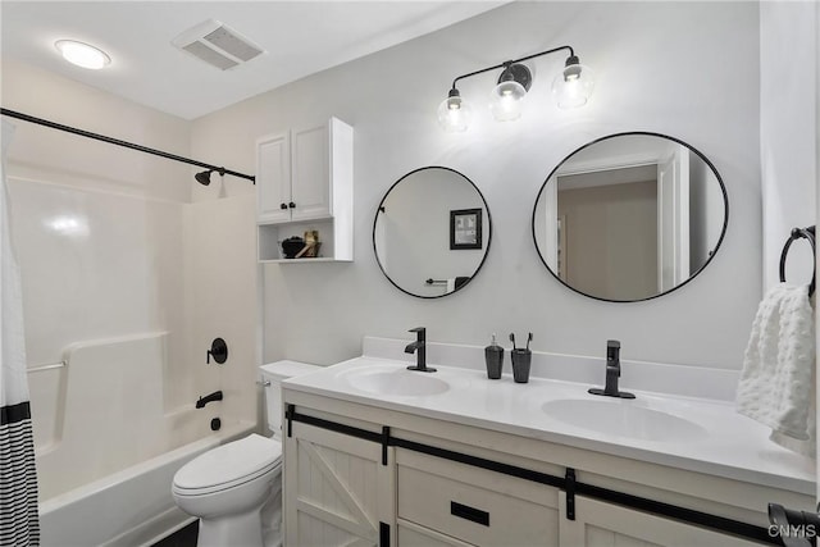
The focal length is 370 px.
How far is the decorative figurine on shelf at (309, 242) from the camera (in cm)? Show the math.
Opposite edges: (316, 230), (305, 257)
Real size ≈ 16.4 cm
Size in the image = sqrt((316 - 305)^2 + (257 - 230)^2) = 29 px
Distance = focal length * real size / size in the image = 370 * 16.4 / 29 = 209.2 cm
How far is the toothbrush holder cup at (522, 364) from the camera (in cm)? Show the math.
Opposite edges: (521, 348), (521, 383)
Real size ≈ 13.8 cm
Size in the image = 383 - 348 = 35 px
Distance = focal length * real size / size in the image = 370 * 13.8 / 35 = 145.9 cm
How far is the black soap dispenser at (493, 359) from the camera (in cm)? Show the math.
Opposite edges: (494, 334), (494, 379)
Real size ≈ 18.5 cm
Size in the image = 379 - 334 = 45 px
Distance = focal length * real size / size in the image = 370 * 18.5 / 45 = 152.1 cm
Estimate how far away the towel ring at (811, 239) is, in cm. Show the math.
Opposite edges: (811, 225), (811, 297)
Real size ≈ 15.7 cm
Size in the image = 297 - 225 = 72 px
Distance = focal length * real size / size in the image = 370 * 15.7 / 72 = 80.7 cm
